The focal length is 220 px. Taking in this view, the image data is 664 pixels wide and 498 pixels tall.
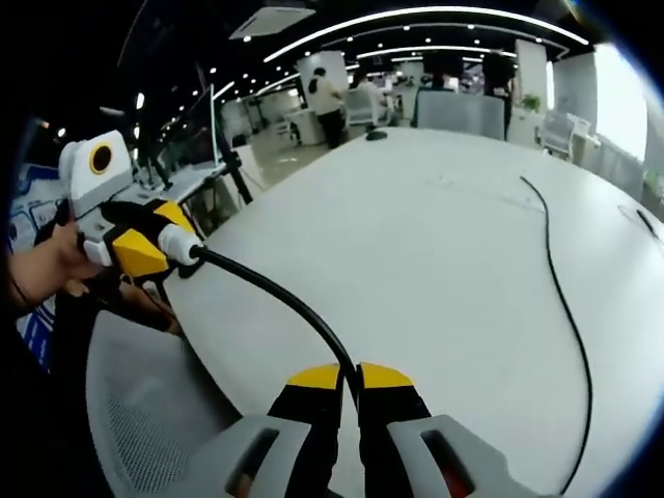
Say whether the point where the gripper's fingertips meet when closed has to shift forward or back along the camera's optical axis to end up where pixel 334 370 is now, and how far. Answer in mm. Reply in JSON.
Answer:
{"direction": "back", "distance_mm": 33}

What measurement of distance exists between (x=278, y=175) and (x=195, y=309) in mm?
3095

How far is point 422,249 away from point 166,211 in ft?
1.096

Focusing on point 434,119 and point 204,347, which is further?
point 434,119

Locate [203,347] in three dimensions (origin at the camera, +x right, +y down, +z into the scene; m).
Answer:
(-0.216, 0.139, 0.274)

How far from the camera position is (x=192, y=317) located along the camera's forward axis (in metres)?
0.321

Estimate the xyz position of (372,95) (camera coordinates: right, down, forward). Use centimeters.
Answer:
(41.2, -216.7, 232.5)

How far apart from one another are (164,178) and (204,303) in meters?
1.279

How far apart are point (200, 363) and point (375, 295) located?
298 millimetres

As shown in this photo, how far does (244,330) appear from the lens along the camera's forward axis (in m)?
0.285

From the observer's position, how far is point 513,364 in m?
0.168

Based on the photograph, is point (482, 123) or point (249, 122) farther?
point (249, 122)

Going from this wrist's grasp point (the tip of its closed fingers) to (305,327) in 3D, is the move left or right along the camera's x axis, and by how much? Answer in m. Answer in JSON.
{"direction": "left", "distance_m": 0.051}

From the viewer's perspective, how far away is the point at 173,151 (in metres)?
3.394

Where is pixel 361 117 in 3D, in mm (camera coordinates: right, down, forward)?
(267, -1931, 2564)

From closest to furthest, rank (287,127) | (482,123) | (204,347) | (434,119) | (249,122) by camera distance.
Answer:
1. (204,347)
2. (482,123)
3. (434,119)
4. (287,127)
5. (249,122)

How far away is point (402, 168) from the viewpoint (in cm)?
56.6

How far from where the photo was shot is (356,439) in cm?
16.1

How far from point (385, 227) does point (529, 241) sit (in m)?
0.275

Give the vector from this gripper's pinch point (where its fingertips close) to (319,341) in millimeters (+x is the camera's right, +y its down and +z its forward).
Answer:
(-32, 40, 128)

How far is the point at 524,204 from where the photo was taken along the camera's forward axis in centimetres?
35.4

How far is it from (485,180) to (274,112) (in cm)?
551.2

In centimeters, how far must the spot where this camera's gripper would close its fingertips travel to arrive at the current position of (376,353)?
11.7

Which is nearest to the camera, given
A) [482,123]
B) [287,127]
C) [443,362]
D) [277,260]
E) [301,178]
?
[443,362]

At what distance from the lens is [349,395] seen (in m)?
0.200

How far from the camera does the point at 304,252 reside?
1.259ft

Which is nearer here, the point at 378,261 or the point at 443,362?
the point at 443,362
